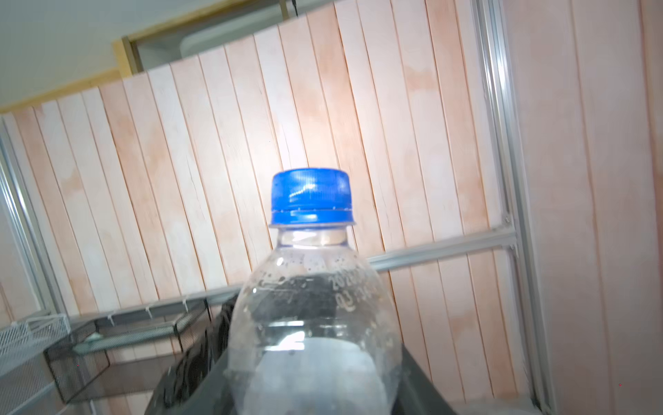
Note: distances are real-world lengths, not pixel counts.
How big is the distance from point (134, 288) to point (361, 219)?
25.65 inches

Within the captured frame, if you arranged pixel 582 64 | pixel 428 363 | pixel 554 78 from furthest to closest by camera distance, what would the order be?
pixel 428 363 → pixel 554 78 → pixel 582 64

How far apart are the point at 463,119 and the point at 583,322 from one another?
425 millimetres

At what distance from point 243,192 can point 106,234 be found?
1.326 feet

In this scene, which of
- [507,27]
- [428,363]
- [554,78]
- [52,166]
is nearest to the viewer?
[554,78]

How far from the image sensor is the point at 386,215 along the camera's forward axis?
56.5 centimetres

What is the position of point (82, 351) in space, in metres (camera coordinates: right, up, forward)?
(-0.507, -0.304, 0.503)

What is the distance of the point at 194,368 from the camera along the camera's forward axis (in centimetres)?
33.3

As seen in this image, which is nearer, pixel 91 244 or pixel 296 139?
pixel 296 139

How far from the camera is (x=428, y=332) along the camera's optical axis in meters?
0.583

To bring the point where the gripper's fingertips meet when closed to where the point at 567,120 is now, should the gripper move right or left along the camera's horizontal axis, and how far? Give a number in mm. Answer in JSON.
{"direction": "right", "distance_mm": 420}

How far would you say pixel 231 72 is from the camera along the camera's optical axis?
57.2 cm

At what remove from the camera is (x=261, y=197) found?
1.960 feet

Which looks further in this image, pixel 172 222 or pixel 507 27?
pixel 172 222

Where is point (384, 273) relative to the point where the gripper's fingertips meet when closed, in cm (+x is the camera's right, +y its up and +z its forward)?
(17.6, -11.4, 48.7)

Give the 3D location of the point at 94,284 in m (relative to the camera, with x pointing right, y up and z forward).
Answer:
(-0.624, -0.215, 0.654)

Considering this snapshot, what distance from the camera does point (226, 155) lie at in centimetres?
59.5

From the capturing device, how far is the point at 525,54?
16.86 inches

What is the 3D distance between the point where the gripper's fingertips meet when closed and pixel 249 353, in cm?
3.5

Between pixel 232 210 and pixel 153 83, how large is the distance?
36.1 cm

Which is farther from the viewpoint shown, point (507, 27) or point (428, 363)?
point (428, 363)

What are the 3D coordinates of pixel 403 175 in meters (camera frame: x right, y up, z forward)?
(0.210, 0.064, 0.548)

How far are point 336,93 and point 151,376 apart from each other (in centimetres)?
75.4

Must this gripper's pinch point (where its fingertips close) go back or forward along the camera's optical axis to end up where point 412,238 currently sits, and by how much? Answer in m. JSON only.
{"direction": "forward", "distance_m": 0.469}

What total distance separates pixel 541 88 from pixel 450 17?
22.9 centimetres

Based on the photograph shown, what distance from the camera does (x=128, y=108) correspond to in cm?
59.8

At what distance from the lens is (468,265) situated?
21.83 inches
